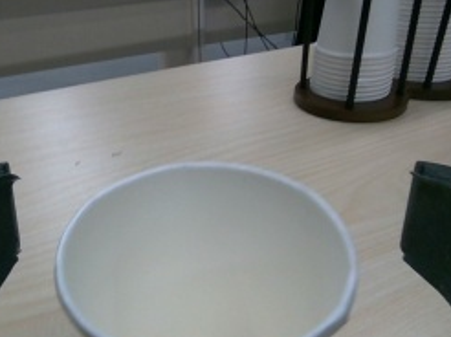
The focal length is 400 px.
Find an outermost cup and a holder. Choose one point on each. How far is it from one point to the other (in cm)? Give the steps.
Outermost cup: at (206, 257), depth ≈ 13.9 cm
Holder: at (378, 110), depth ≈ 35.5 cm
Offset in the image plane ≈ 18.4 cm
Depth offset = 35.5 - 13.9 = 21.6 cm
Total distance = √(offset in the image plane² + depth offset²) = √(18.4² + 21.6²) = 28.4 cm
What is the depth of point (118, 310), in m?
0.124
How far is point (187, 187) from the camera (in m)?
0.130
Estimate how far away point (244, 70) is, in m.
0.516
